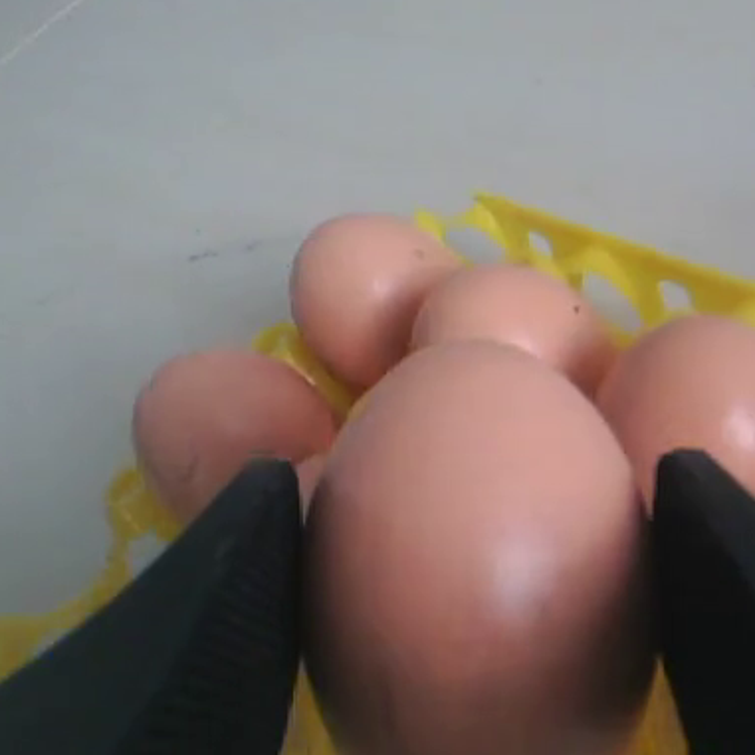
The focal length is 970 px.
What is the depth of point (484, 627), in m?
0.094
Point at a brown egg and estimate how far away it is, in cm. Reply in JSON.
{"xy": [476, 593], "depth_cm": 9.5}
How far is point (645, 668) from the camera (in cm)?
10.7
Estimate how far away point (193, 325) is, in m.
0.360
